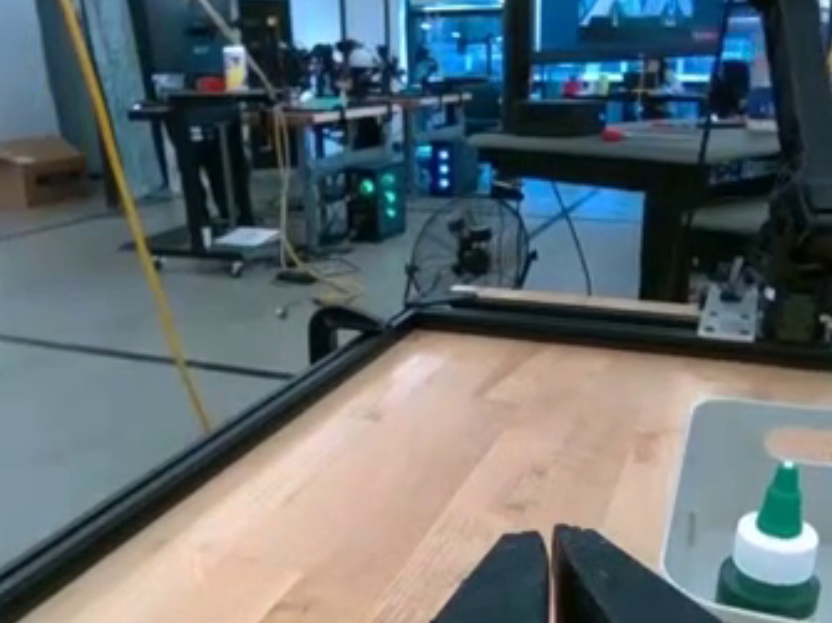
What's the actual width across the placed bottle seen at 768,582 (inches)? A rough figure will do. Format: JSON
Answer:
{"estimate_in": 1}
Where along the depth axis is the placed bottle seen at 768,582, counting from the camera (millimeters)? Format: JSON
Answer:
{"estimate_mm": 280}
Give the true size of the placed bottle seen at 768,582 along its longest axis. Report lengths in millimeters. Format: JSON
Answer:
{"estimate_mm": 54}
